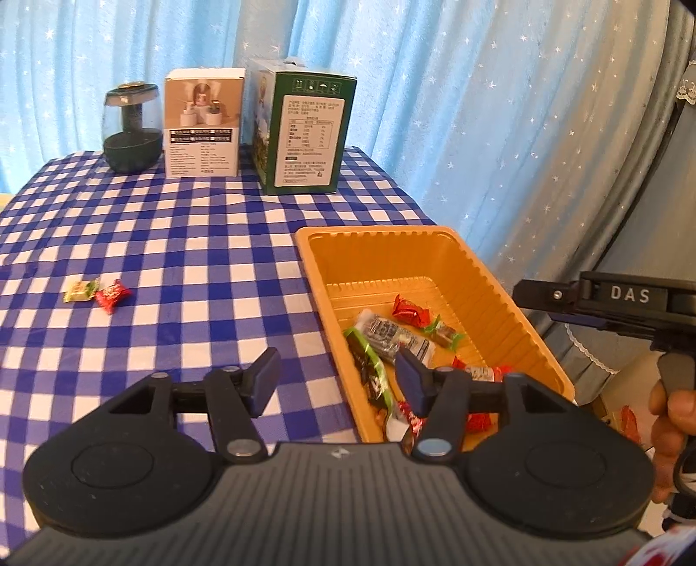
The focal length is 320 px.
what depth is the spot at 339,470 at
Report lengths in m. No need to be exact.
0.05 meters
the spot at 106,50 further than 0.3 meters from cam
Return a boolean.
true
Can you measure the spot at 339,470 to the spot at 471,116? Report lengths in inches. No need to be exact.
36 inches
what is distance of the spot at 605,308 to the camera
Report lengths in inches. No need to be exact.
5 inches
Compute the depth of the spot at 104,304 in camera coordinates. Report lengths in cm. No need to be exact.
29 centimeters
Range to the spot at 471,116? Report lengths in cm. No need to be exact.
75 centimeters
